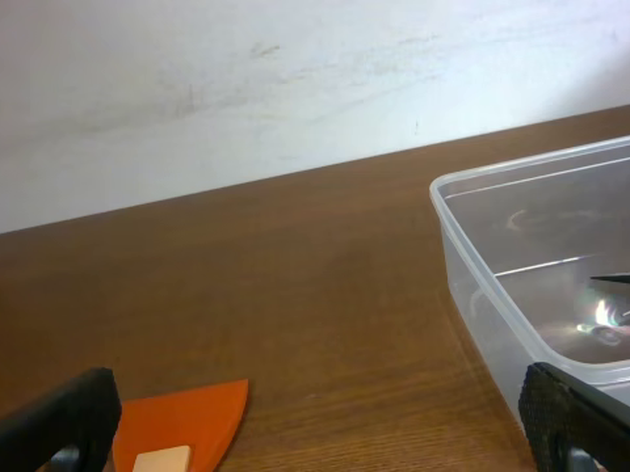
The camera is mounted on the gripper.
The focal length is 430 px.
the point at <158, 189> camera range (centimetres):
62
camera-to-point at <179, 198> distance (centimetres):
63
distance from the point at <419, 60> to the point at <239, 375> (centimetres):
45
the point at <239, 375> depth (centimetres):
32
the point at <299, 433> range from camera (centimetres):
27
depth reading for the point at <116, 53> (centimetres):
53
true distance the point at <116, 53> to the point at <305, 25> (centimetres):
24
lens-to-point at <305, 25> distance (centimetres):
52
